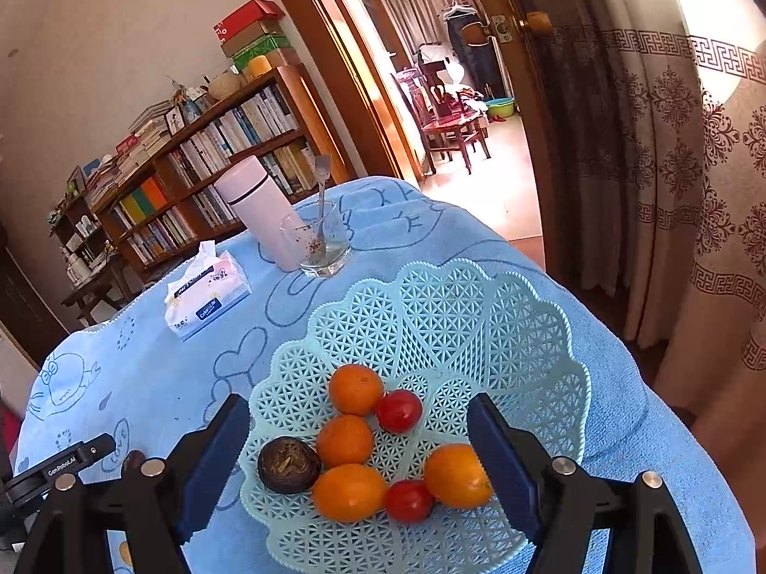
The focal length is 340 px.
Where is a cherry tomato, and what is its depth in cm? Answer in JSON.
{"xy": [400, 410], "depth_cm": 20.5}
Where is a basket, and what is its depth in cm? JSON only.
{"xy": [448, 333], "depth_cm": 23.9}
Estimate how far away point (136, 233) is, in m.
1.789
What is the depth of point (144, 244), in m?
1.850
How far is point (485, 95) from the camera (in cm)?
344.1
